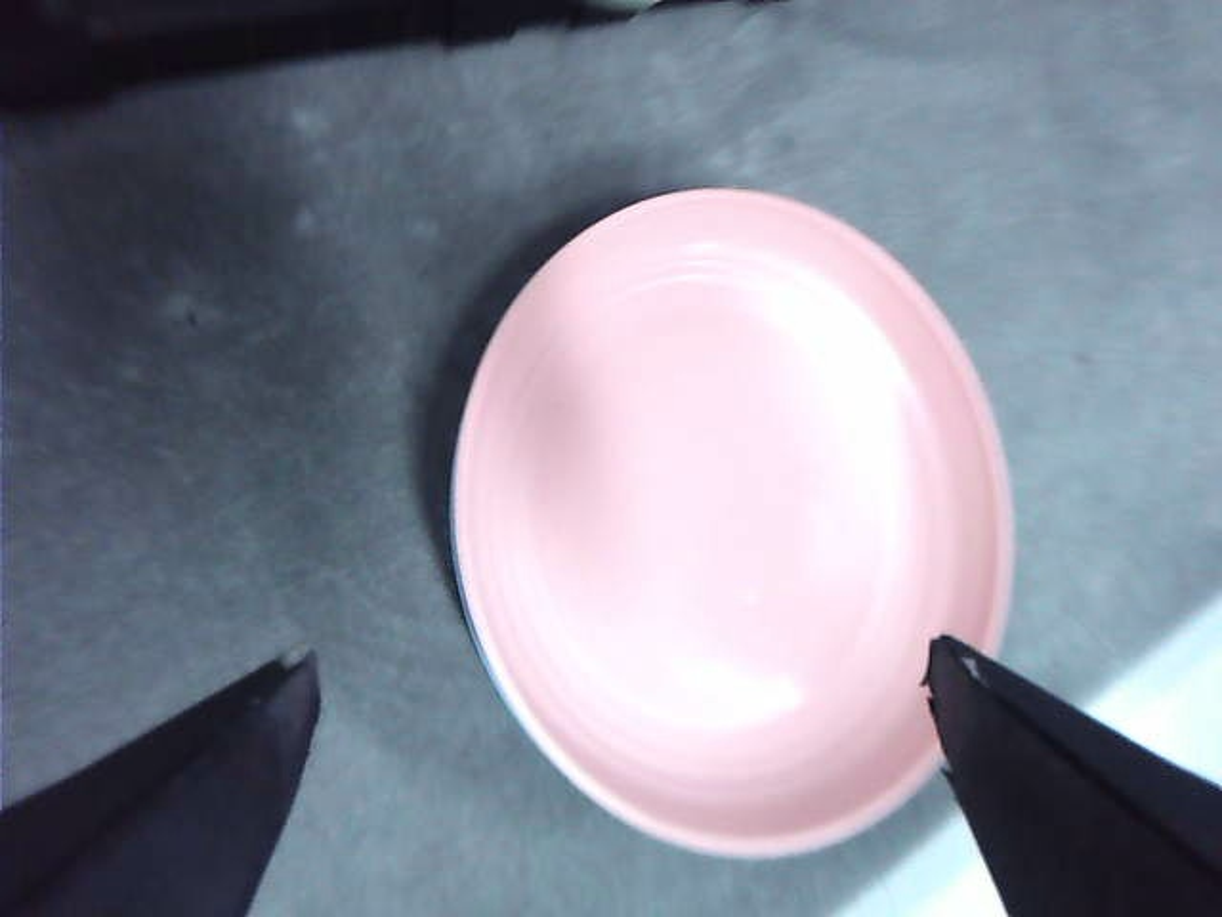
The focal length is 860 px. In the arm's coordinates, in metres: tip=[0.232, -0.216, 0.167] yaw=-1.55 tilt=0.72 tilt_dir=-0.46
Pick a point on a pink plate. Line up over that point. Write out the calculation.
Pink plate: at (734, 514)
Where the gripper would land: (441, 684)
Offset right in the image ~ 0.092 m
Offset up in the image ~ 0.054 m
Image right, in the arm's axes = (cos(yaw), sin(yaw)) = (cos(-1.55), sin(-1.55)) = (0.021, -1.000)
Image up, in the arm's axes = (-sin(yaw), cos(yaw)) = (1.000, 0.021)
Move = offset right * image right + offset up * image up = 0.092 * (0.021, -1.000) + 0.054 * (1.000, 0.021) = (0.056, -0.091) m
Goal = tip + move = (0.232, -0.216) + (0.056, -0.091) = (0.288, -0.307) m
Length of the move = sqrt(0.056**2 + (-0.091)**2) = 0.107 m
Lined up before moving (within 0.02 m)? 0.107 >= 0.02, so no
